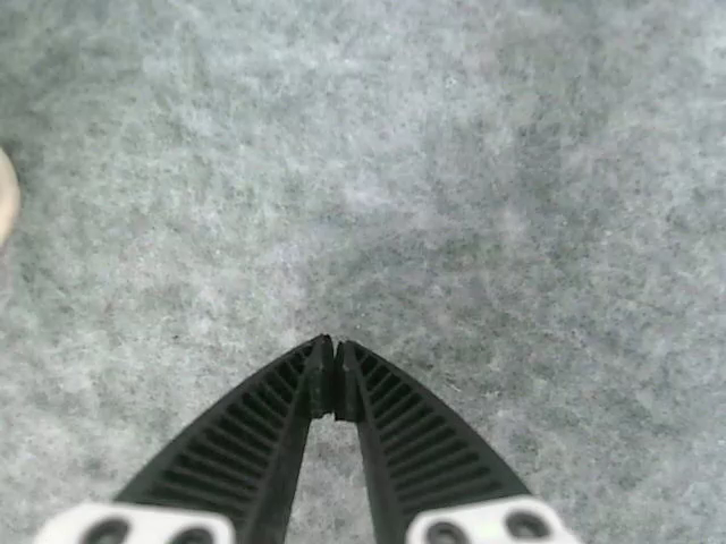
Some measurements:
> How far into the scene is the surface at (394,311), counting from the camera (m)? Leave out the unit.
0.135
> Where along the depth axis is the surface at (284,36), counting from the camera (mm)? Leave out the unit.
128
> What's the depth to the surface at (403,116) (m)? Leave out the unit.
0.131
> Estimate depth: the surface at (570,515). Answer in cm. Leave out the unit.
14.3
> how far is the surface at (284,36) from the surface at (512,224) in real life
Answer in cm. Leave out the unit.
7.5
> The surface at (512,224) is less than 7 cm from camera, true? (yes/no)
no
